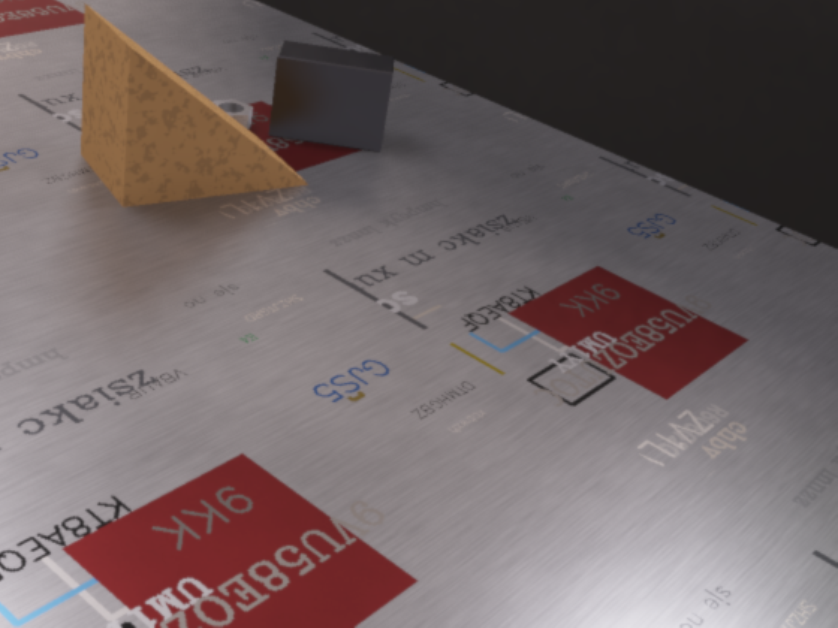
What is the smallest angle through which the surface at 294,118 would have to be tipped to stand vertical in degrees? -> ~0 deg.
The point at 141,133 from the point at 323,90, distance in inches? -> ~5in.
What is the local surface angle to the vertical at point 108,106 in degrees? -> ~0 deg.
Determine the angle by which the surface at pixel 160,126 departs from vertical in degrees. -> ~0 deg.
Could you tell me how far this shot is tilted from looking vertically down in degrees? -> ~60 deg.
